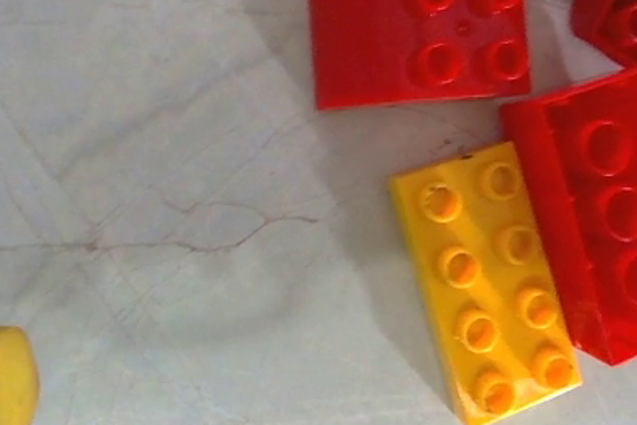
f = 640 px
To reach the yellow brick at pixel x=485, y=281 starting at the red brick at pixel x=613, y=212, which would be the wrong way to move in the image, right or left?
right
To slide the red brick at pixel x=613, y=212 away from the centre of the photo, which side of it should I push, left or right?
left
